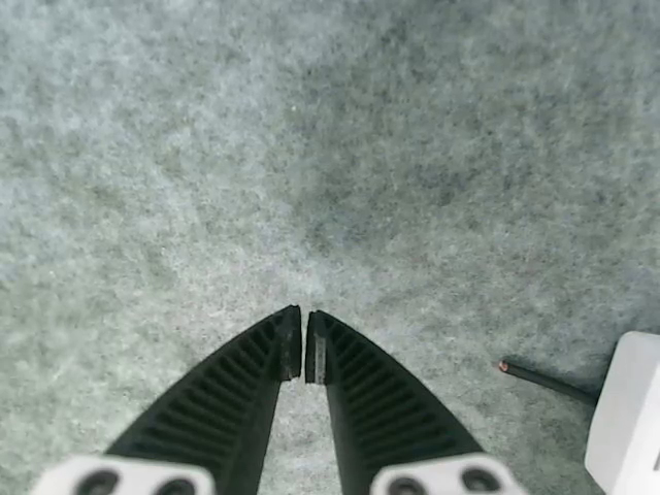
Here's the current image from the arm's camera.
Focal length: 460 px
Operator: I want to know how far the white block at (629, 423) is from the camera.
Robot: 5.2 inches
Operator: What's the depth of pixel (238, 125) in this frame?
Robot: 4.9 inches
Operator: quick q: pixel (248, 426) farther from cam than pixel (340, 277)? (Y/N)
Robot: N
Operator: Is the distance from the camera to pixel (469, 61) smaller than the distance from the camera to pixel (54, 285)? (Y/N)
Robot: Y
